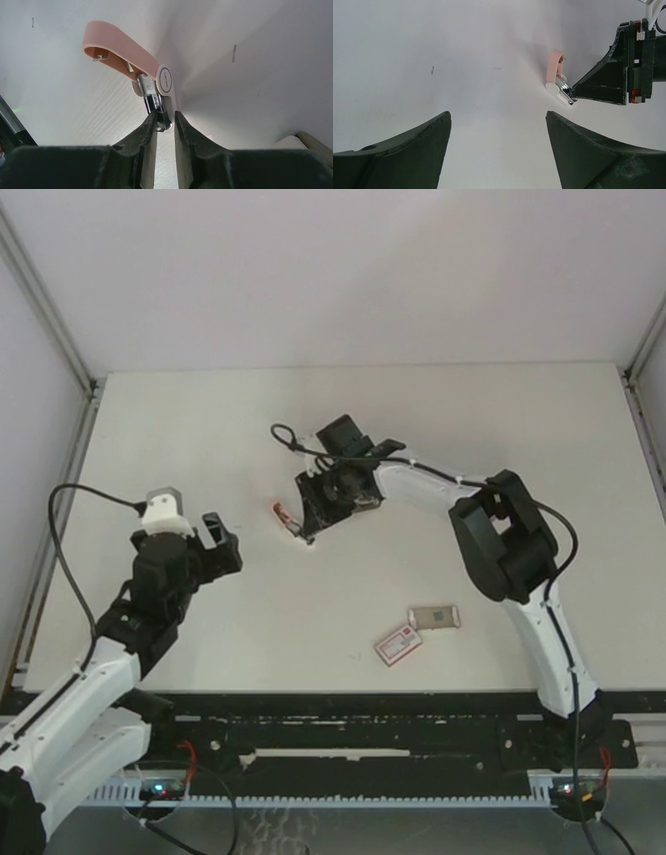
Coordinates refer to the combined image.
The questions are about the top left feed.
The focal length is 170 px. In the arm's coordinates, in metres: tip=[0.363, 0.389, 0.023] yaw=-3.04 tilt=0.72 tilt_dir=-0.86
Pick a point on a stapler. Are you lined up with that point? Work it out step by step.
Stapler: pixel (165, 79)
Going straight down, the gripper lands at: (165, 114)
Gap right in the image ≈ 0.000 m
Gap up in the image ≈ 0.031 m
Image right, in the arm's axes = (cos(yaw), sin(yaw)) = (cos(-3.04), sin(-3.04)) = (-0.995, -0.101)
Image up, in the arm's axes = (-sin(yaw), cos(yaw)) = (0.101, -0.995)
Move = gap right × image right + gap up × image up = 0.000 × (-0.995, -0.101) + 0.031 × (0.101, -0.995) = (0.003, -0.031) m
Goal = tip + move = (0.363, 0.389) + (0.003, -0.031) = (0.366, 0.358) m
Length of the move = √(0.003² + (-0.031)²) = 0.031 m
Lined up (within 0.02 m)? 0.031 ≥ 0.02, so no
